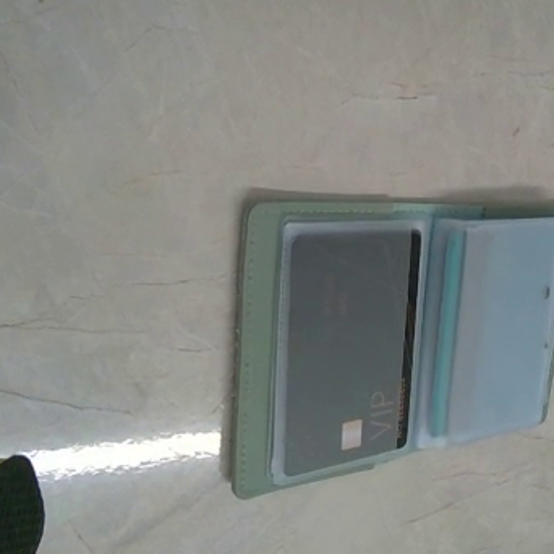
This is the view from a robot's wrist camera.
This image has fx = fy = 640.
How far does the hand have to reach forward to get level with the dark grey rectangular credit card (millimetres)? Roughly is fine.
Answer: Approximately 122 mm.
